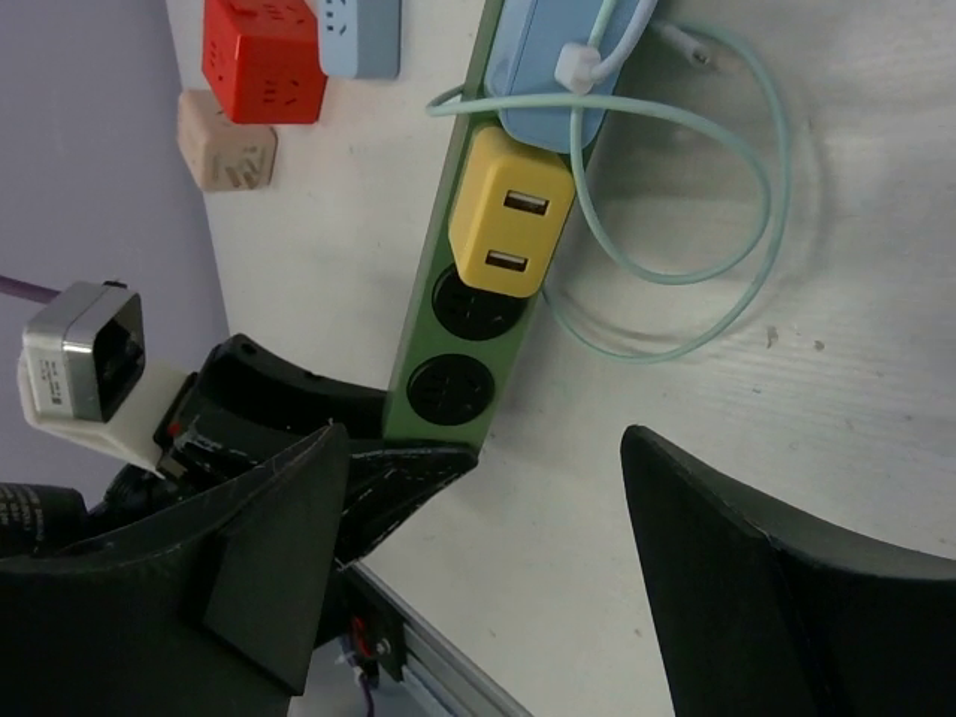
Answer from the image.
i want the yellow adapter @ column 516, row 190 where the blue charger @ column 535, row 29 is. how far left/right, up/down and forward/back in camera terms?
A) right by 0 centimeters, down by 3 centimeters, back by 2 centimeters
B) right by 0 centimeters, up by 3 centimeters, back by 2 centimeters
B) right by 0 centimeters, up by 3 centimeters, back by 2 centimeters
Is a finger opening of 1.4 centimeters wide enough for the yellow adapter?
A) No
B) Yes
A) No
